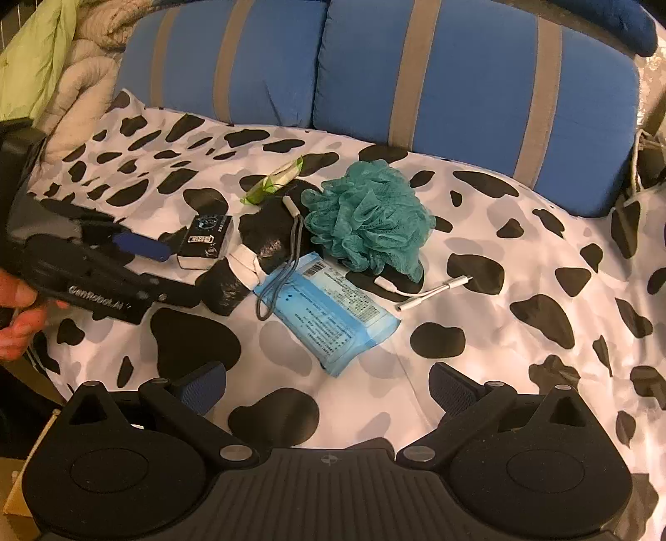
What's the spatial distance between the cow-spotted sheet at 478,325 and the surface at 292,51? 569 mm
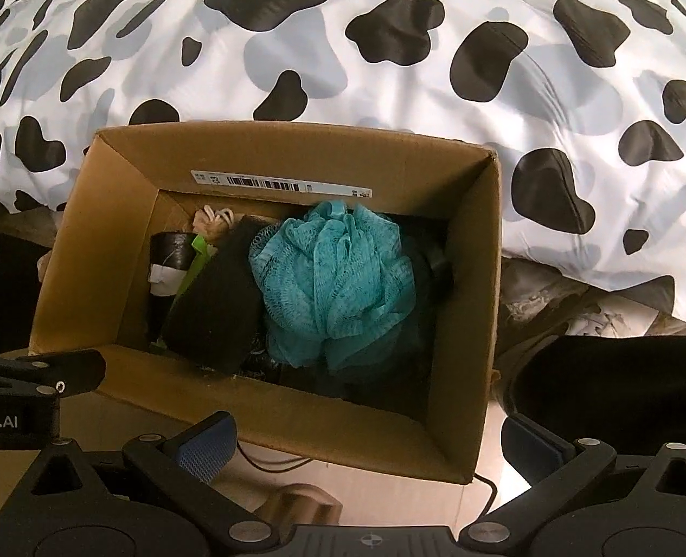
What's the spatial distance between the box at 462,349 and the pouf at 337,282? 79 mm
